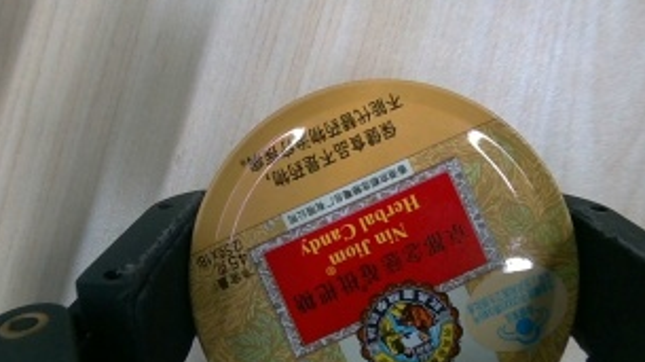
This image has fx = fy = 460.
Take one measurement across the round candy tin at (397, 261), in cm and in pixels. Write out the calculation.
True size ≈ 6.1 cm
Opposite edges: (193, 261), (576, 261)
Size in pixels = 576 - 193 = 383 px
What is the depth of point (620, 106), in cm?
10.9
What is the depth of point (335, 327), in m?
0.082
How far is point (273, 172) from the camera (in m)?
0.071
